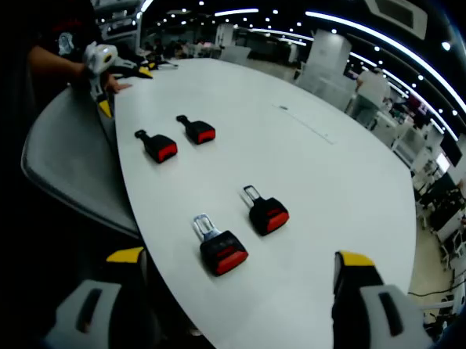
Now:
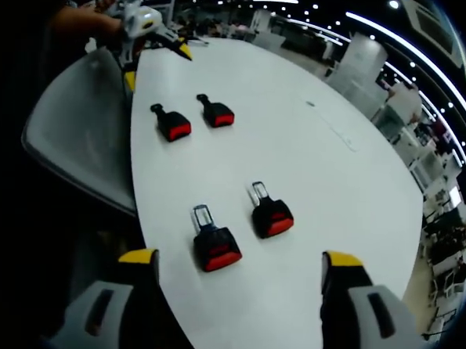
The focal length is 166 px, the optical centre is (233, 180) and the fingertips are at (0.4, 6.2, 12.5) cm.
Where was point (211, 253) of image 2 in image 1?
[218, 256]
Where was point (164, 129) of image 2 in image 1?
[152, 152]
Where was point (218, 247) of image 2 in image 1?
[224, 250]
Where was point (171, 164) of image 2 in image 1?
[164, 183]
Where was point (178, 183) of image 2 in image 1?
[175, 199]
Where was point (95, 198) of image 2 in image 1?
[98, 222]
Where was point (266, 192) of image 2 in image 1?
[258, 193]
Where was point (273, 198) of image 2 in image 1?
[265, 197]
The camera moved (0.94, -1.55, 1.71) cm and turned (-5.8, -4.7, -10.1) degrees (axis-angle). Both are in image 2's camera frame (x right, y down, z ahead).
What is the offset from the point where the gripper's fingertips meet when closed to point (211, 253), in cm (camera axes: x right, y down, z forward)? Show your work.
Match in image 1: (218, 256)
Lens distortion: small
With the camera's turn undone = (218, 256) rotated by (5.8, 4.7, 10.1) degrees = (221, 234)
Shift in y = 234 - 253 = -19 px
Pixels from centre = 234 - 180 = 54 px
Depth = (focal length * move down - pixels from centre * move ahead) / shift = (166 * (-1.55) - 54 * 1.71) / (-19) = (-257.3 - 92.34) / (-19) = -349.64 / (-19) = 18.4 cm
Right of the camera ~ -2.7 cm
Down from the camera ~ 8.7 cm
Offset = (right, down, depth) - fingertips = (-2.7, 8.7, 18.4) - (0.4, 6.2, 12.5) = (-3.1, 2.5, 5.9) cm
Would the fingertips close on that exact spot? no
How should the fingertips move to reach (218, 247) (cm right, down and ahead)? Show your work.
Match in image 1: (224, 250)
Lens distortion: small
With the camera's turn undone = (224, 250) rotated by (5.8, 4.7, 10.1) degrees = (227, 229)
Shift in y = 229 - 247 = -18 px
Pixels from centre = 229 - 180 = 49 px
Depth = (focal length * move down - pixels from centre * move ahead) / shift = (166 * (-1.55) - 49 * 1.71) / (-18) = (-257.3 - 83.79) / (-18) = -341.09 / (-18) = 18.9 cm
Right of the camera ~ -1.7 cm
Down from the camera ~ 8.1 cm
Offset = (right, down, depth) - fingertips = (-1.7, 8.1, 18.9) - (0.4, 6.2, 12.5) = (-2.1, 1.9, 6.4) cm
Would the fingertips close on that exact spot? no
